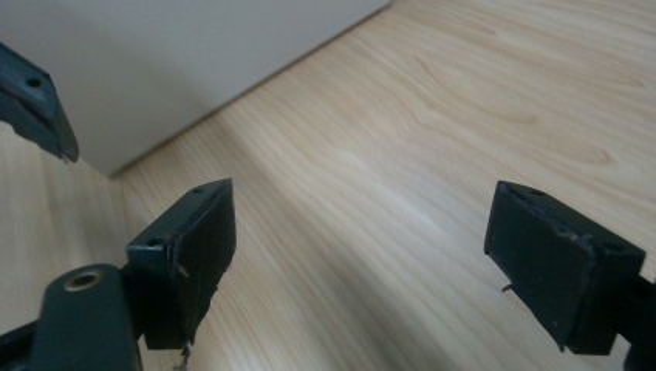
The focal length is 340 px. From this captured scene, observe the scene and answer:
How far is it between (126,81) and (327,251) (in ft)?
0.544

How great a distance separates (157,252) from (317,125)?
0.622 feet

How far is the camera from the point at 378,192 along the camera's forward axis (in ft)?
0.635

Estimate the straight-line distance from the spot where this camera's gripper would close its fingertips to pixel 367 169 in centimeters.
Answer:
9.5

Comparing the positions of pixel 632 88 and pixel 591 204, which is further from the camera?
pixel 632 88

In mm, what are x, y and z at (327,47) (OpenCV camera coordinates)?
(0, -117, 286)

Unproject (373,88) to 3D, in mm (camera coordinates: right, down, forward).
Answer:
(34, -70, 244)

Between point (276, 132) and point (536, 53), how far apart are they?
0.191 meters

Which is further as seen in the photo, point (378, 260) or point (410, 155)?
point (410, 155)

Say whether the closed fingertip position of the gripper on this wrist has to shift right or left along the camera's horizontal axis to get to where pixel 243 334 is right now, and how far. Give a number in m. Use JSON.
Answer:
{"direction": "left", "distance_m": 0.049}

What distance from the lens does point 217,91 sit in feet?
0.831

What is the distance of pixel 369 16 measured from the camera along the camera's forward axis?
29.7 centimetres

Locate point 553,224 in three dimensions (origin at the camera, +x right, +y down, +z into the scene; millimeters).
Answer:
(50, 9, 73)

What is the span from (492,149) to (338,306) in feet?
0.412

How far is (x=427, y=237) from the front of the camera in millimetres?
172

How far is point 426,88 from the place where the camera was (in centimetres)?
23.5

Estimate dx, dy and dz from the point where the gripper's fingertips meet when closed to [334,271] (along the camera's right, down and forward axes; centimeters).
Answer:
(-0.5, 3.7, 5.9)

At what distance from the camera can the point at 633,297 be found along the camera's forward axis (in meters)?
0.062

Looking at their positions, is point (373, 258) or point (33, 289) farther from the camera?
point (33, 289)

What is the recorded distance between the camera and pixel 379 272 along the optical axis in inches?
6.57

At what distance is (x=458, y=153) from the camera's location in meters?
0.198

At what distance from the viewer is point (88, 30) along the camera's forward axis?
0.185m

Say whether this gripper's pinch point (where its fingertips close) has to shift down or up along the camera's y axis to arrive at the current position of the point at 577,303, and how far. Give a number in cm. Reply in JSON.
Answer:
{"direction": "down", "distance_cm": 1.7}

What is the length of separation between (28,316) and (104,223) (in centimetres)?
6.2

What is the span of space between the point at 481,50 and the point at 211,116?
210mm

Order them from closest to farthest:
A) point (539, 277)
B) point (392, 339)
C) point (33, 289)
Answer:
point (539, 277) → point (392, 339) → point (33, 289)

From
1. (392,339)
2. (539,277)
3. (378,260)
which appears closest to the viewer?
(539,277)
